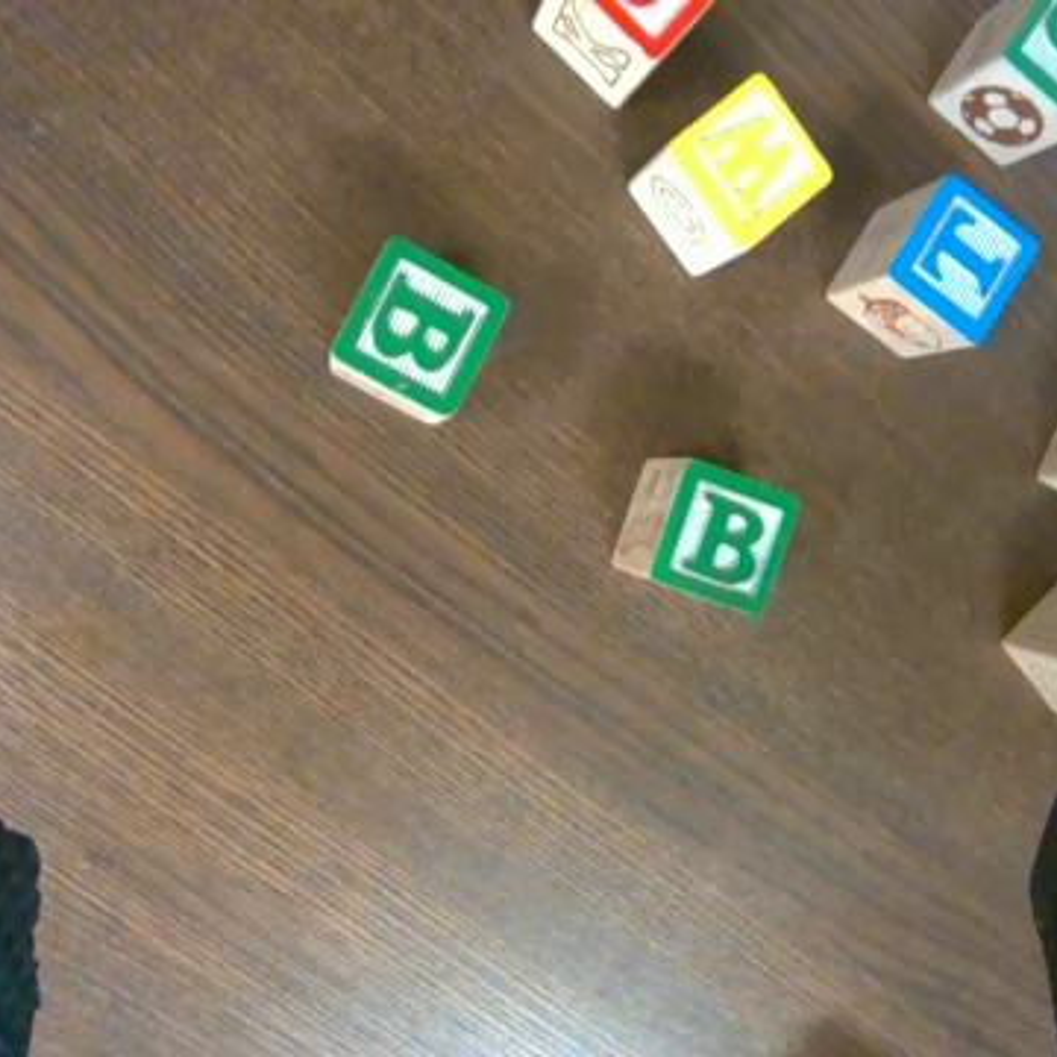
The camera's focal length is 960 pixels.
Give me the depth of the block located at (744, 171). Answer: 0.215m
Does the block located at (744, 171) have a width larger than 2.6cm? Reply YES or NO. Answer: YES
